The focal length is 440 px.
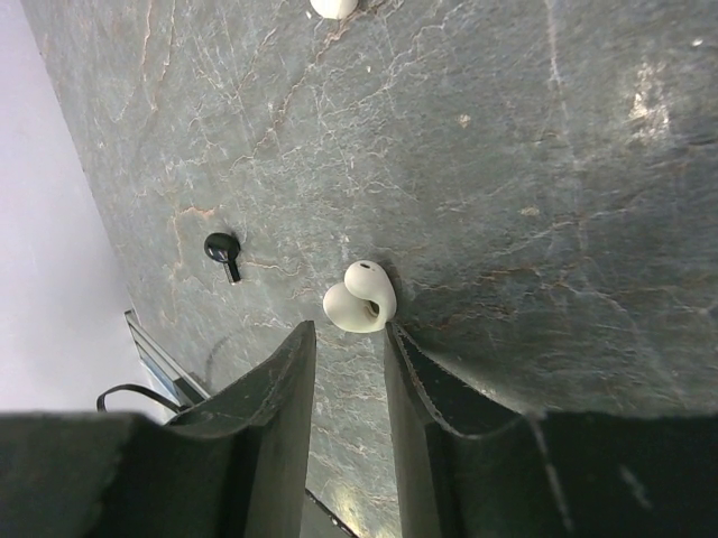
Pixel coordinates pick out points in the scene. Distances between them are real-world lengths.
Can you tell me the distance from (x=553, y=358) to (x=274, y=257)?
0.431 ft

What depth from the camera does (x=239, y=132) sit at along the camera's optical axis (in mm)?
187

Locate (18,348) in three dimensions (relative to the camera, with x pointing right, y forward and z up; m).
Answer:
(-0.426, 0.546, -0.098)

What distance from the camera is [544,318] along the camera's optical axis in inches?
4.12

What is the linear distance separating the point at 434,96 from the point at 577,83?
0.034 metres

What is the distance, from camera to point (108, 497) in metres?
0.031

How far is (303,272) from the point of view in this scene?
0.610 ft

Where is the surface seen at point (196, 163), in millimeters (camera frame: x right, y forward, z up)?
(-85, 233, 57)

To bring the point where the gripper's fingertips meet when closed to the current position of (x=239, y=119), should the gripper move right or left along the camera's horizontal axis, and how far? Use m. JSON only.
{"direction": "left", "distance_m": 0.047}

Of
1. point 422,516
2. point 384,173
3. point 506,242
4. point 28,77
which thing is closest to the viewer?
point 422,516

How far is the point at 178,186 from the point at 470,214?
0.212 m

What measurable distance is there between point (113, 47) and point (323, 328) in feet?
0.751

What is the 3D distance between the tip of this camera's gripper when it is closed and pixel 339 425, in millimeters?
83

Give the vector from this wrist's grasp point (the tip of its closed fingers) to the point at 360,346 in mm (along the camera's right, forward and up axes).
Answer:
(3, 23, -9)

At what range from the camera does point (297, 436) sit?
0.313 ft

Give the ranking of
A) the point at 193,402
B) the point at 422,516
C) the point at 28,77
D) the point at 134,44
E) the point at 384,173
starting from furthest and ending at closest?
the point at 28,77 > the point at 193,402 > the point at 134,44 > the point at 384,173 > the point at 422,516

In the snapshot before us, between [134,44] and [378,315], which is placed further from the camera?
[134,44]

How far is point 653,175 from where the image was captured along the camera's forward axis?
7.7 centimetres

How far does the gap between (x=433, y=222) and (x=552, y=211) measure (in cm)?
3.4

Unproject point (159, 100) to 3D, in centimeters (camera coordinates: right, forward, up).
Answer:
(-11.0, 24.3, 9.5)

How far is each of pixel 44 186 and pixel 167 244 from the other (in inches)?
12.70

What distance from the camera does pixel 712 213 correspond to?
0.239 feet

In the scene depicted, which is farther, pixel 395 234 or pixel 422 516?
pixel 395 234

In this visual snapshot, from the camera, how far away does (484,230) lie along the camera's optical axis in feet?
0.359

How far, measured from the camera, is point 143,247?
39.8 cm

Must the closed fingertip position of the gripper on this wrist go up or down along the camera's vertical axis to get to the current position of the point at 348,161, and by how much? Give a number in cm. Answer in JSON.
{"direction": "up", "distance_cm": 5.5}

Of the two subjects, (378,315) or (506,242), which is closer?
(506,242)
